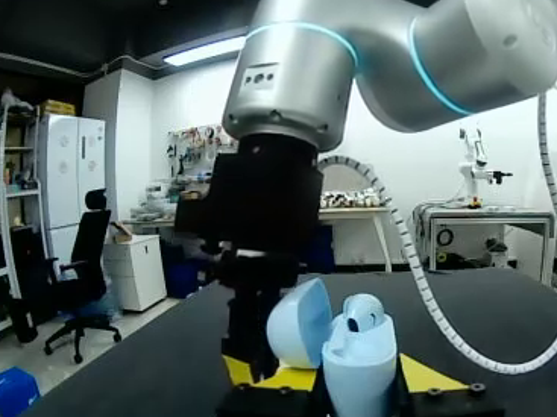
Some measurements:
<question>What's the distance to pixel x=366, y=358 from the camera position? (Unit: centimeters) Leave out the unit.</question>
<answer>8.6</answer>
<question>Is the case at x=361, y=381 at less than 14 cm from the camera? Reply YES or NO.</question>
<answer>YES</answer>
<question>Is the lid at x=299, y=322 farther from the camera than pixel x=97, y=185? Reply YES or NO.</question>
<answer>NO</answer>
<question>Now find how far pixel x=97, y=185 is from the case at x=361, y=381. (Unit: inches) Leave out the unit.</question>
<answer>147.2</answer>
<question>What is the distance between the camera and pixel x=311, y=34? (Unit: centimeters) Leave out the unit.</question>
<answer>20.7</answer>
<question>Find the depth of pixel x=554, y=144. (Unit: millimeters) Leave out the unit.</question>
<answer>2319</answer>
